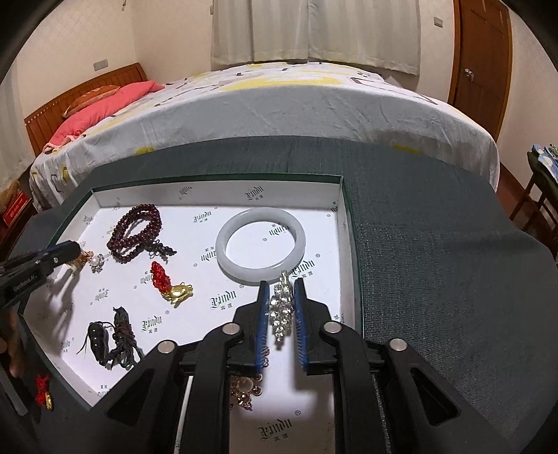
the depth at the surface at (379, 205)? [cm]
That's 19.7 cm.
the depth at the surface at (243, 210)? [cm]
Looks like 19.5 cm.
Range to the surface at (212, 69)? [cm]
Close to 135.2 cm.
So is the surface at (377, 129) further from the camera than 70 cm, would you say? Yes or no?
No
